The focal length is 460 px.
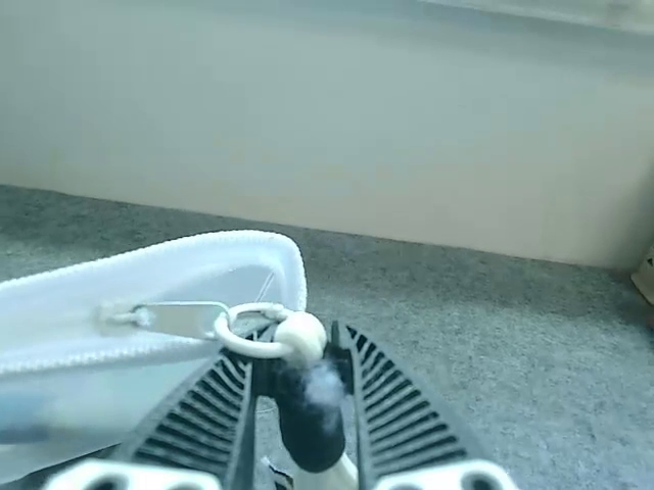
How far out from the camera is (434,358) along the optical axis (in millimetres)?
365

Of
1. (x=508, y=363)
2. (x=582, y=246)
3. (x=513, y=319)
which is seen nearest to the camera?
(x=508, y=363)

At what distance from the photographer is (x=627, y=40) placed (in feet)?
1.372

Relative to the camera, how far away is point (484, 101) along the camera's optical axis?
1.492ft

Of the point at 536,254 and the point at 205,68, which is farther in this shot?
the point at 536,254

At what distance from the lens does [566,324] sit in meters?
0.422

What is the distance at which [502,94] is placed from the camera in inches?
17.77

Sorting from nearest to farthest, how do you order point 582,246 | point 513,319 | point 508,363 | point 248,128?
point 508,363
point 513,319
point 248,128
point 582,246

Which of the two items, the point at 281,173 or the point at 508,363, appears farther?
the point at 281,173

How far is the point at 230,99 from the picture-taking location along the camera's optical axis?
0.459 meters

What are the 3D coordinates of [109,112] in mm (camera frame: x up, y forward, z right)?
(134, 468, -231)

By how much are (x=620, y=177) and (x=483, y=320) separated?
0.235 metres

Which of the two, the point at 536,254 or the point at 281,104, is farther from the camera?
the point at 536,254

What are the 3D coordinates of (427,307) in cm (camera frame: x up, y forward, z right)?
(-5.7, 42.1, 8.2)

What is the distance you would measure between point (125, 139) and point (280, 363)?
0.451m

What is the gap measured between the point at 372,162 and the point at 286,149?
0.303 ft

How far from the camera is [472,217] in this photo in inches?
20.63

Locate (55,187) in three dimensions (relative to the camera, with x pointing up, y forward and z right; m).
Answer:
(0.065, 0.515, -0.315)

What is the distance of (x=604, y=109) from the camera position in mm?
455

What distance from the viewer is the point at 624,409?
343 mm

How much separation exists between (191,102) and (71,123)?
0.425ft

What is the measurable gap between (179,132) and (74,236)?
150 mm

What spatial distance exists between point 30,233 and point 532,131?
20.47 inches
